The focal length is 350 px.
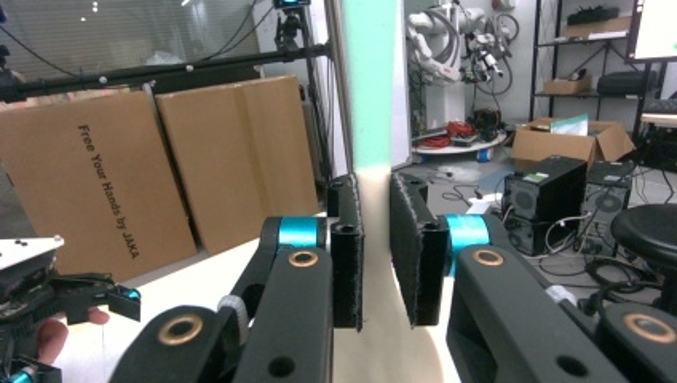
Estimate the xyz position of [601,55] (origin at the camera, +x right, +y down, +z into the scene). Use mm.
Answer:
(1886, -977, 2468)

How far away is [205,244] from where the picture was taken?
1997 millimetres

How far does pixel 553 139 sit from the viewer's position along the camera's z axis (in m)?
2.139

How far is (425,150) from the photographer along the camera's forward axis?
283.7cm

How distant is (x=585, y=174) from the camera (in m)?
1.506

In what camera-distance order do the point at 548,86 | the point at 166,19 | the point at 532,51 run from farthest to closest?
the point at 532,51, the point at 548,86, the point at 166,19

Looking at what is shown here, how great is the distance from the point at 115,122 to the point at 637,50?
7.586 feet

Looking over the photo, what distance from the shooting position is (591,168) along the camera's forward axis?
148.4cm

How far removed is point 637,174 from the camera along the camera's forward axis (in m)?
2.034

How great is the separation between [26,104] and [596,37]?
10.888 feet

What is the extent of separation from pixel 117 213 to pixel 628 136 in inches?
116.76

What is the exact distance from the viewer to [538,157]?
2.247 metres

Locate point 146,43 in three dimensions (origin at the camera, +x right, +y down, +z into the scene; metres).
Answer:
(-1.135, -0.872, 2.038)

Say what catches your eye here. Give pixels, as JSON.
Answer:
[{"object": "spatula", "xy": [368, 78]}]

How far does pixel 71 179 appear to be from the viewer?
5.306 ft

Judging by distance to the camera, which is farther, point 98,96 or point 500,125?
point 500,125

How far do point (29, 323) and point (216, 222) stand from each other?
1725 millimetres

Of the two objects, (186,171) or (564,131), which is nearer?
(186,171)
